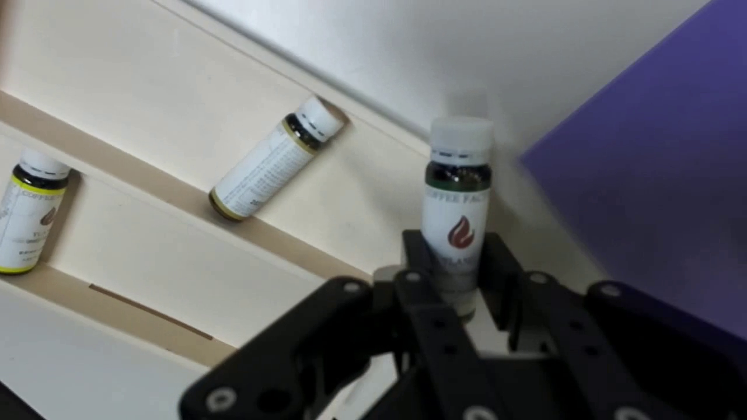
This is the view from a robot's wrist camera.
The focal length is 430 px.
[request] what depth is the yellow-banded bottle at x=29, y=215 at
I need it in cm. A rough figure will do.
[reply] About 22 centimetres
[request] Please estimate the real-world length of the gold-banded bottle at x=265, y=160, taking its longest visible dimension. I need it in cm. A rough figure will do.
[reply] About 8 centimetres
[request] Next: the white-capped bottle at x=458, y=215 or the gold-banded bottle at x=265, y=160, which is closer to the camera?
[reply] The white-capped bottle
